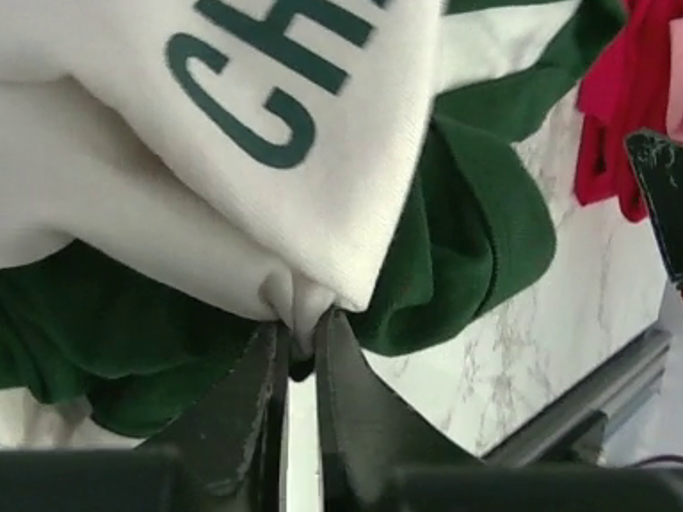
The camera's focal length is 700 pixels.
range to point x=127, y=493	1.5 inches.
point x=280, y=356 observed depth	4.7 inches.
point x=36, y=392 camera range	6.2 inches.
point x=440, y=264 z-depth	7.4 inches.
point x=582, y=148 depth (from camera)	18.0 inches.
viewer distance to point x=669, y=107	16.8 inches.
